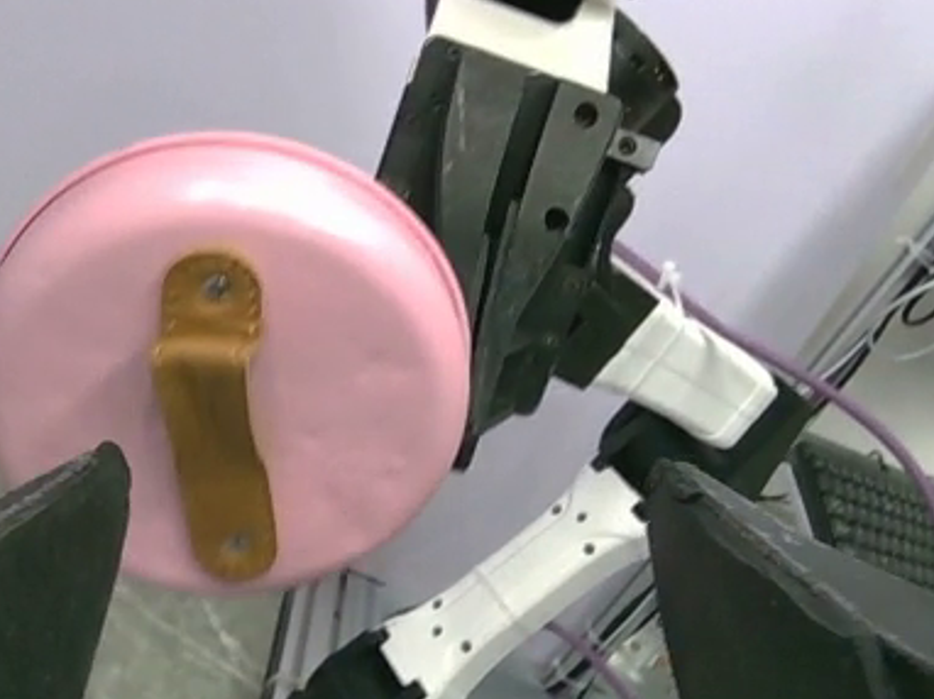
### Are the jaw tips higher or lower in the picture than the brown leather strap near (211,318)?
Lower.

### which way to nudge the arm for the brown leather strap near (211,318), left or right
Left.

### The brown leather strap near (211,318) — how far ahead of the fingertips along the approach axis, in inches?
1.7 in.

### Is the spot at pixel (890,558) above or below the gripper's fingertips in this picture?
Below.

